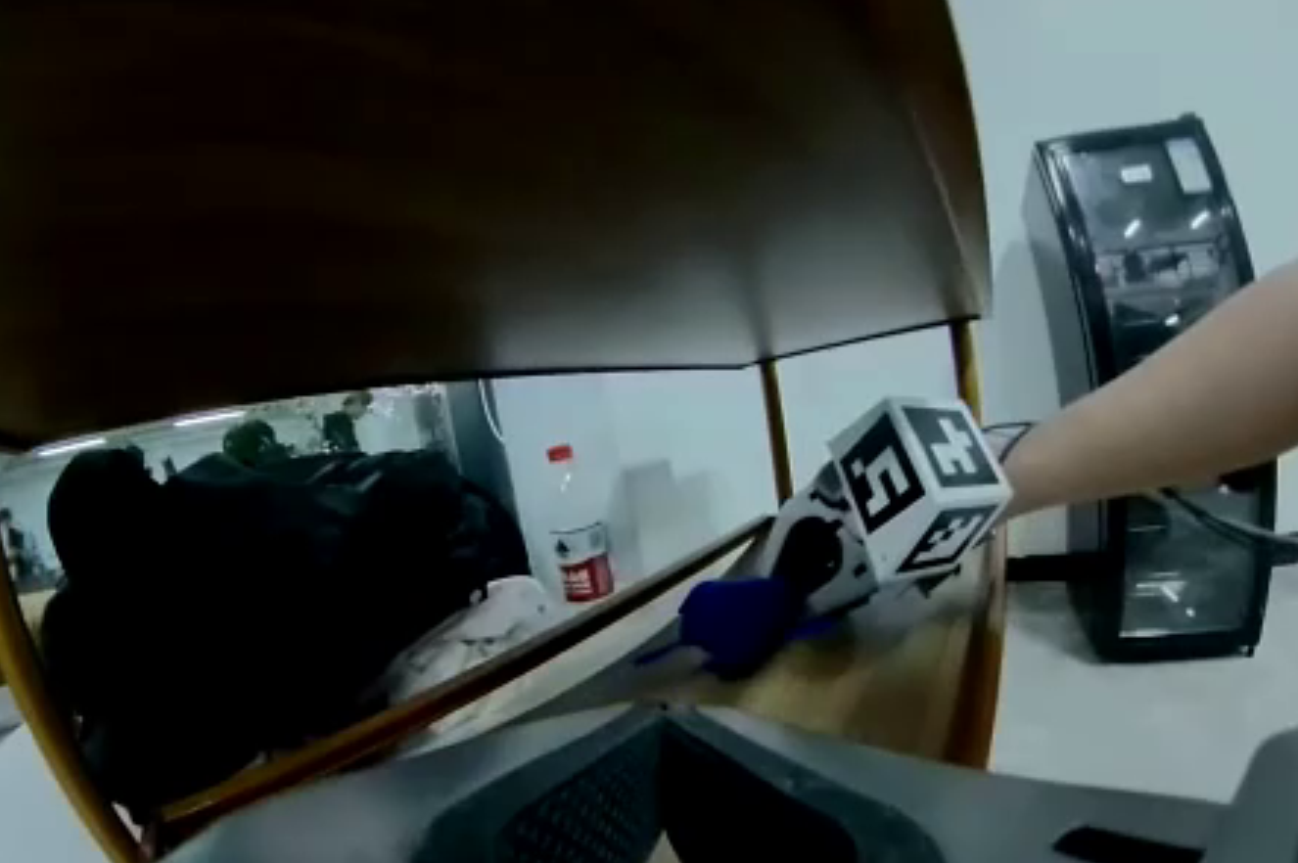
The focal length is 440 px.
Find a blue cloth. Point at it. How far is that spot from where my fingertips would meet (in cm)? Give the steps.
Where the fingertips would meet: at (679, 699), depth ≈ 11.0 cm
Blue cloth: at (735, 620), depth ≈ 29.3 cm
Ahead = object depth - fingertip depth = 29.3 - 11.0 = 18.3 cm
Right of the fingertips ≈ 5.1 cm
Down from the fingertips ≈ 3.2 cm
Straight-line distance = √(ahead² + right² + down²) = √(18.3² + 5.1² + 3.2²) = 19.3 cm
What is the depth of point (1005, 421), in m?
0.982
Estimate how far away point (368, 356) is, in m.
0.175
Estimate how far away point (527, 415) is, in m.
0.603
